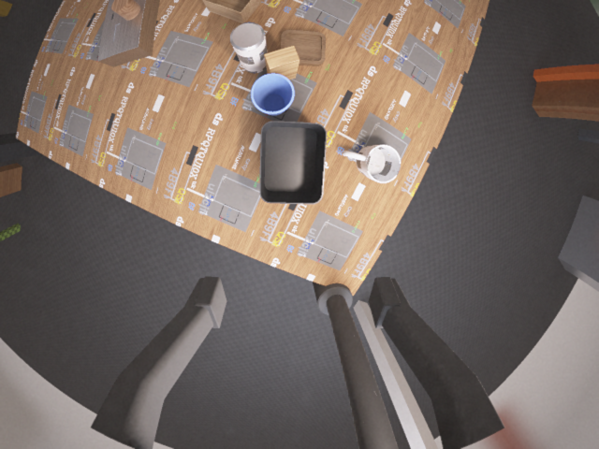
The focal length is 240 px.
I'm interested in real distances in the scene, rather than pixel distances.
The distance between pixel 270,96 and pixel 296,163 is 14.5 cm.
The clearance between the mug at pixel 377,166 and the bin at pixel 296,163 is 4.3 cm.
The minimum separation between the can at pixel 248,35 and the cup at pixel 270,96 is 4.0 cm.
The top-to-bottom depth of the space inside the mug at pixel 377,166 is 6.6 cm.
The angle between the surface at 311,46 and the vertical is 90°.
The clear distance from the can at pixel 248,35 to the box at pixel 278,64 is 1.0 cm.
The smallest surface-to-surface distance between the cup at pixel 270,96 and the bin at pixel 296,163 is 1.1 cm.
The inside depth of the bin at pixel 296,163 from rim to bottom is 9.9 cm.
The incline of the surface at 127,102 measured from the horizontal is 0°.
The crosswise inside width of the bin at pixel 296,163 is 10.1 cm.
